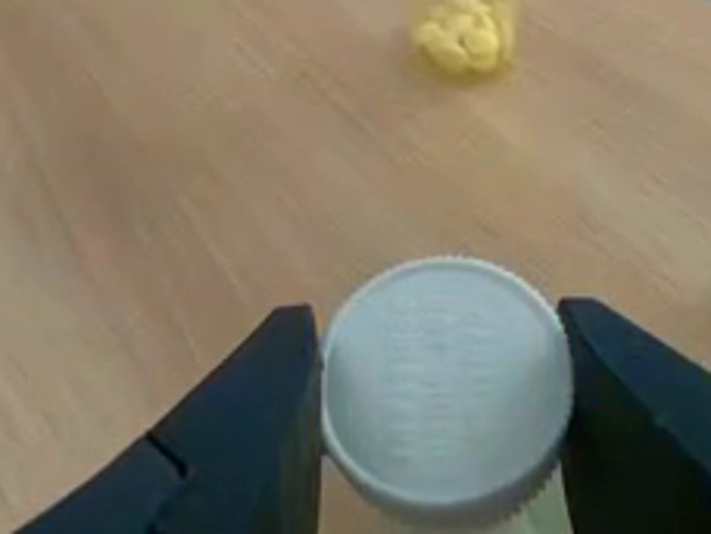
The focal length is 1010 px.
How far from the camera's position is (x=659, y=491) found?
0.251ft

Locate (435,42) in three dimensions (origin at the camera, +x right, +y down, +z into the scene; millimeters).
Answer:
(16, -46, 205)

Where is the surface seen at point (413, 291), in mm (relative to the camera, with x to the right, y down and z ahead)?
(6, 2, 108)

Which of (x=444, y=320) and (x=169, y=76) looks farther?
(x=169, y=76)

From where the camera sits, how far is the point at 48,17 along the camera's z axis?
22.6cm

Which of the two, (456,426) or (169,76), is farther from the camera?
(169,76)

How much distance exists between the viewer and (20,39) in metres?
0.223

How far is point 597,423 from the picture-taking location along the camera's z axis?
9.0 centimetres

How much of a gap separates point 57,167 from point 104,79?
0.024 meters

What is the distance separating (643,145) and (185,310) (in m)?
0.092

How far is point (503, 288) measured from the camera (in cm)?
10.7

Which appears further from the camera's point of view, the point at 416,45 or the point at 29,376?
the point at 416,45

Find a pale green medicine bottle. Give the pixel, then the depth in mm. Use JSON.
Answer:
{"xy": [444, 388], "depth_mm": 102}

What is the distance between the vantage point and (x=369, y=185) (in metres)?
0.194

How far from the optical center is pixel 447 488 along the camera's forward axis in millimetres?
98

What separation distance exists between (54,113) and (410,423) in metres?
0.137

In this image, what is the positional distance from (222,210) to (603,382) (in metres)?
0.116

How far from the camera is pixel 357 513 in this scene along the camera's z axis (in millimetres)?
159
